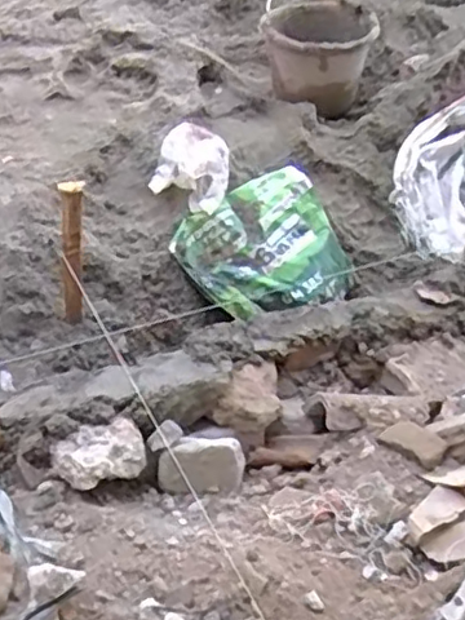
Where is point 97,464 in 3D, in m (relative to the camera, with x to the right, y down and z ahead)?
(-0.171, 0.195, 0.919)

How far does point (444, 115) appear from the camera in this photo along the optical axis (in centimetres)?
168.6

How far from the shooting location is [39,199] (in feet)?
4.602

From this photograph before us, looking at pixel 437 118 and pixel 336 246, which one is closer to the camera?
pixel 336 246

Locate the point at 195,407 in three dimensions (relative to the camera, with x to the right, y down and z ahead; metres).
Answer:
(-0.052, 0.137, 1.035)

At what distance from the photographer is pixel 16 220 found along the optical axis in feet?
4.355

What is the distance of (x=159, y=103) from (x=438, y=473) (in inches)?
42.02

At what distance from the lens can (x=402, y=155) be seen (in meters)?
1.645

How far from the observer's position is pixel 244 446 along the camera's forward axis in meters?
1.063

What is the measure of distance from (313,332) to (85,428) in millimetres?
388

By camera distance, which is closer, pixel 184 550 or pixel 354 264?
pixel 184 550

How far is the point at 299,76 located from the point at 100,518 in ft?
3.881

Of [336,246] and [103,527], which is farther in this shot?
[336,246]

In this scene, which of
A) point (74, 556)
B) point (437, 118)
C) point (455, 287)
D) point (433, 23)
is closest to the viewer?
point (74, 556)

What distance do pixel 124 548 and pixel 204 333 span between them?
370mm

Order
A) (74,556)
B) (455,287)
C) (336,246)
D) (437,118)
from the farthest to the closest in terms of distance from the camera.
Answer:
(437,118) → (336,246) → (455,287) → (74,556)

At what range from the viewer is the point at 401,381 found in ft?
3.851

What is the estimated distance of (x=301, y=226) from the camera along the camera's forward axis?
4.766ft

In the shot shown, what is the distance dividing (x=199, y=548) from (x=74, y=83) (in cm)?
125.0

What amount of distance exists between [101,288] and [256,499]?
0.529 metres

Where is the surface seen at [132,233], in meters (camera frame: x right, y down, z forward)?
(-0.195, -0.146, 1.442)

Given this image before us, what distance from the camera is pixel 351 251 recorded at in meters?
1.529

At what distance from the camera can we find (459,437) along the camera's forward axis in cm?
96.8
